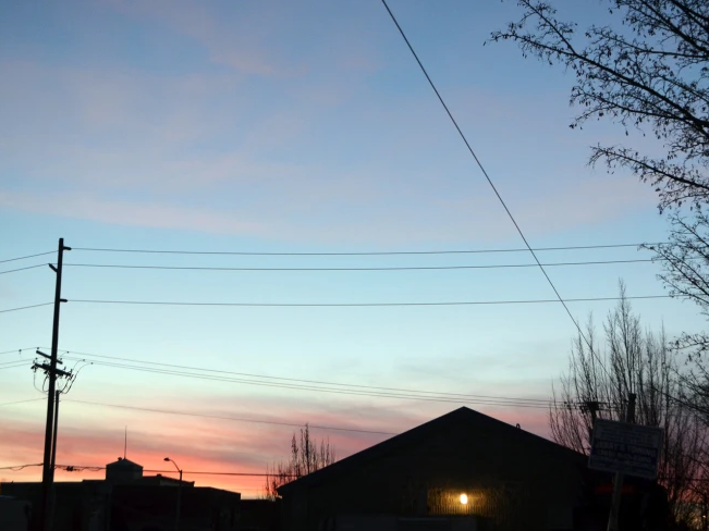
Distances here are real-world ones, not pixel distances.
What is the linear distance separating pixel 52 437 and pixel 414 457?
14059mm

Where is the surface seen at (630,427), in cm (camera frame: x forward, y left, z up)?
(1330, -414, -243)

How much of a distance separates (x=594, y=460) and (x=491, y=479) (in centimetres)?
1574

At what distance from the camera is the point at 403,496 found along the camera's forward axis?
2916cm

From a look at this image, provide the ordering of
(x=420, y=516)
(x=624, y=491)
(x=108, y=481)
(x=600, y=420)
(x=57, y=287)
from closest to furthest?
(x=600, y=420) < (x=624, y=491) < (x=420, y=516) < (x=57, y=287) < (x=108, y=481)

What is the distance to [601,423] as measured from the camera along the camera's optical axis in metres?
13.3

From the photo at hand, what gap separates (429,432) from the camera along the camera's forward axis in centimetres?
2943

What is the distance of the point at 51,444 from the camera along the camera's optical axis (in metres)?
32.2

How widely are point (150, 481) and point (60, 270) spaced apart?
158 feet

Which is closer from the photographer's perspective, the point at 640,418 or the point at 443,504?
the point at 443,504

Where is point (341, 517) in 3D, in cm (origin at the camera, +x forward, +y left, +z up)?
(2226, 33, -634)

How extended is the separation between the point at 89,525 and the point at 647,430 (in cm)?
5286

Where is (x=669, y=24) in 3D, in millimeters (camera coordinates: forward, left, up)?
(11286, -4027, 3087)

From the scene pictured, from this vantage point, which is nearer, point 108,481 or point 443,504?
point 443,504

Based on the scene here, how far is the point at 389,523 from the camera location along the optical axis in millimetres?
22134

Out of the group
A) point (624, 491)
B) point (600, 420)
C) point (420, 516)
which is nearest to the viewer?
point (600, 420)

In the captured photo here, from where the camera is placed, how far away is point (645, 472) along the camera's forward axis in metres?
13.2

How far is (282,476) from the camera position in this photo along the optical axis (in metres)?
73.8

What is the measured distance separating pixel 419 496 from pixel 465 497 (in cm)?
157

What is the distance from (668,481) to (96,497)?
41.5 meters

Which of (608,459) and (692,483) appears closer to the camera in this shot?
(608,459)

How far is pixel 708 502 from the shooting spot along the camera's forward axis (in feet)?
115

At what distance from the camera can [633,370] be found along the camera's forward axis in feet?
114
